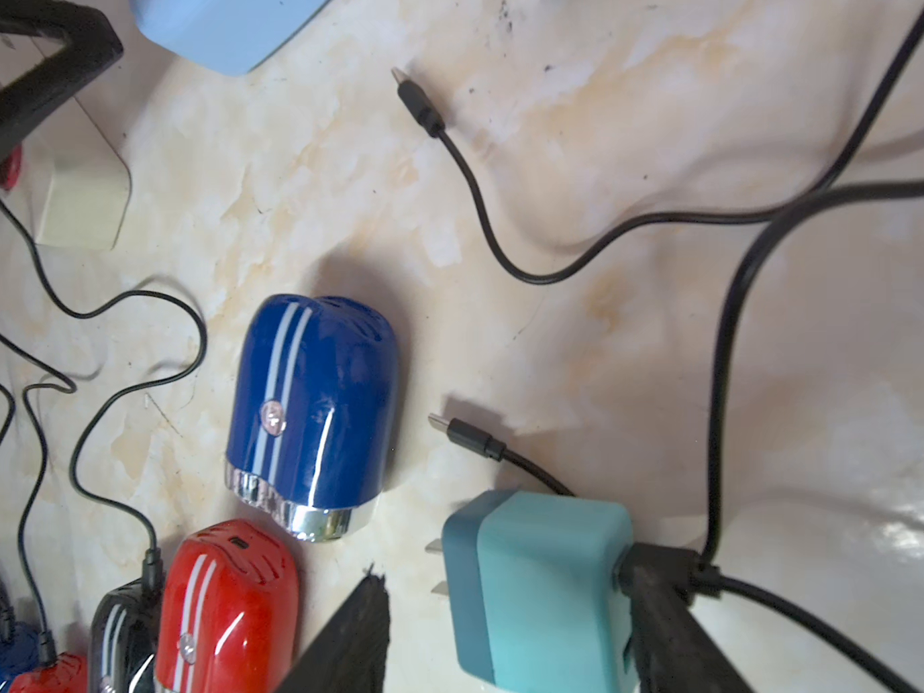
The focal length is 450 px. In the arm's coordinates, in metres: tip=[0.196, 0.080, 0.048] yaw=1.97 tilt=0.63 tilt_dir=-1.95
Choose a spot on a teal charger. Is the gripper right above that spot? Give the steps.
Teal charger: pixel (543, 597)
Where the gripper would land: (536, 573)
Offset right in the image: about 0.002 m
Offset up in the image: about -0.005 m
Image right, in the arm's axes = (cos(yaw), sin(yaw)) = (cos(1.97), sin(1.97)) = (-0.389, 0.921)
Image up, in the arm's axes = (-sin(yaw), cos(yaw)) = (-0.921, -0.389)
Move = offset right * image right + offset up * image up = 0.002 * (-0.389, 0.921) + (-0.005) * (-0.921, -0.389) = (0.004, 0.004) m
New position = tip + move = (0.196, 0.080) + (0.004, 0.004) = (0.200, 0.084) m
Distance to move = sqrt(0.004^2 + 0.004^2) = 0.006 m
Lined up (within 0.02 m)? 0.006 < 0.02, so yes
